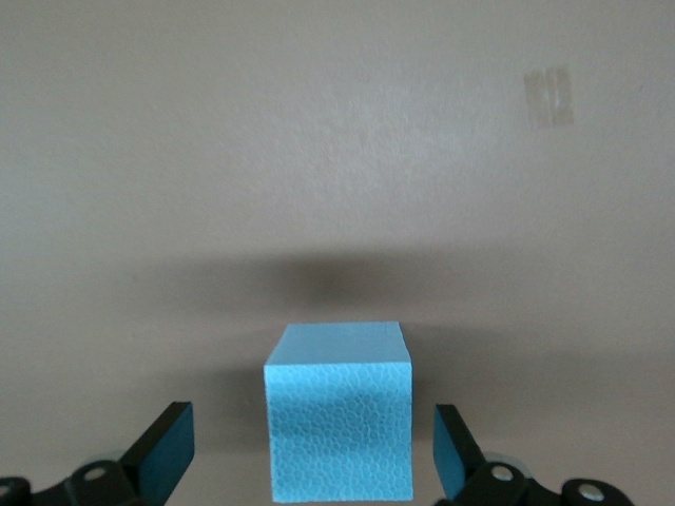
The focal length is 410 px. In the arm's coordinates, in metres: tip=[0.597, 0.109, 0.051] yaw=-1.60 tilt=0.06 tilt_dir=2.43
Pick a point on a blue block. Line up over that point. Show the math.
Blue block: pixel (339, 378)
Going straight down, the gripper lands at: (315, 409)
Error right in the picture: about 0.010 m
Error up in the picture: about 0.013 m
Picture right, in the arm's axes = (cos(yaw), sin(yaw)) = (cos(-1.60), sin(-1.60)) = (-0.029, -1.000)
Picture up, in the arm's axes = (-sin(yaw), cos(yaw)) = (1.000, -0.029)
Move = error right * picture right + error up * picture up = 0.010 * (-0.029, -1.000) + 0.013 * (1.000, -0.029) = (0.013, -0.010) m
Goal = tip + move = (0.597, 0.109) + (0.013, -0.010) = (0.610, 0.099) m
Length of the move = sqrt(0.013^2 + (-0.010)^2) = 0.016 m
Lined up before moving (within 0.02 m)? 0.016 < 0.02, so yes
